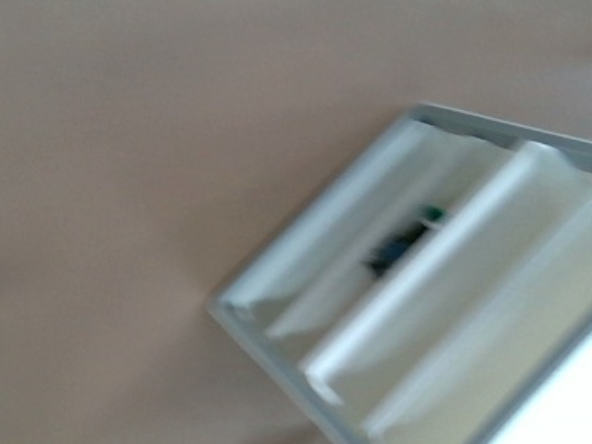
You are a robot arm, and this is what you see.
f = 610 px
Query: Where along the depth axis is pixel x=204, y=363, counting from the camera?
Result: 23.5 inches
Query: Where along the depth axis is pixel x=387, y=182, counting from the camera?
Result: 23.3 inches
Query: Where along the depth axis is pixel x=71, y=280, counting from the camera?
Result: 19.4 inches
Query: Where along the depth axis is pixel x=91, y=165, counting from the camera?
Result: 18.5 inches
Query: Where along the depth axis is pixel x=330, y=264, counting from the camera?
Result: 23.0 inches
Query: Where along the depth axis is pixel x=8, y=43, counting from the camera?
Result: 16.2 inches
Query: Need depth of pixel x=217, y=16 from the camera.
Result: 19.0 inches
